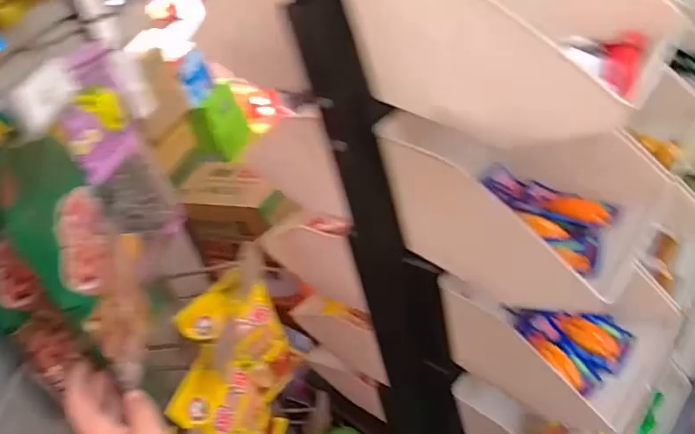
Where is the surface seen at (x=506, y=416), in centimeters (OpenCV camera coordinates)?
(25.0, 29.6, 75.8)

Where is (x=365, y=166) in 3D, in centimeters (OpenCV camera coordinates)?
(1.9, -5.4, 58.2)

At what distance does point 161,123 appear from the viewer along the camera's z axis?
1464mm

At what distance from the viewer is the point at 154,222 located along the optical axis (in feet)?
1.913

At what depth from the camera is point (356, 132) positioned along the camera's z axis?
1.840 ft

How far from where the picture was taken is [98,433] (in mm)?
295

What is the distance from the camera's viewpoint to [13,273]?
1.172ft

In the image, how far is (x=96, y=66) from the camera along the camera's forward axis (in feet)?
1.718

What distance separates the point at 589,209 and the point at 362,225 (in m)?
0.282

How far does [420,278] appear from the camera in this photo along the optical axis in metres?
0.659

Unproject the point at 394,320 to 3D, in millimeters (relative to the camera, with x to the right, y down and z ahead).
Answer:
(70, 148, 767)

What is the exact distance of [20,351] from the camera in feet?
1.186

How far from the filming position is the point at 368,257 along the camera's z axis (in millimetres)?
703
